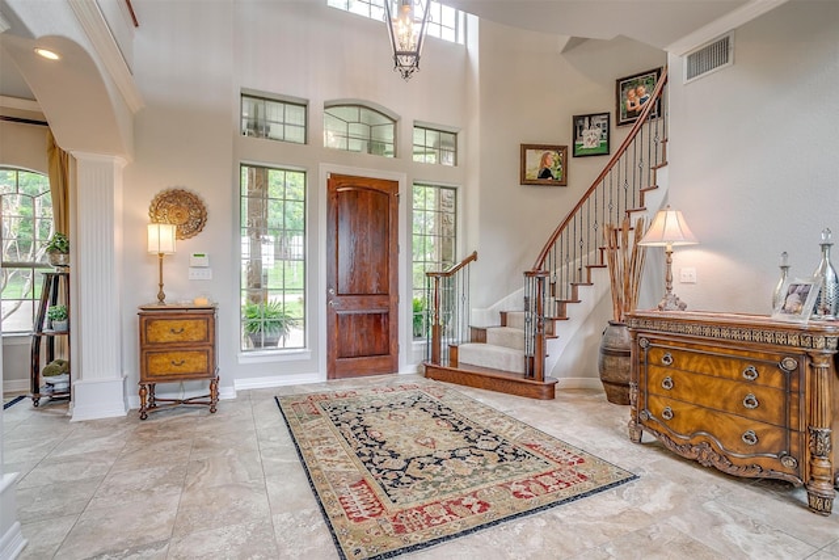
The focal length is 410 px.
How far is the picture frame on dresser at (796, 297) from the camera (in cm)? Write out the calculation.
Endpoints: (772, 317), (820, 283)
Actual size ≈ 31.9 cm
Apparent size = sqrt((820 - 772)^2 + (317 - 283)^2) = 59 px
Distance from the camera = focal length * actual size / apparent size = 410 * 31.9 / 59 = 221.7 cm
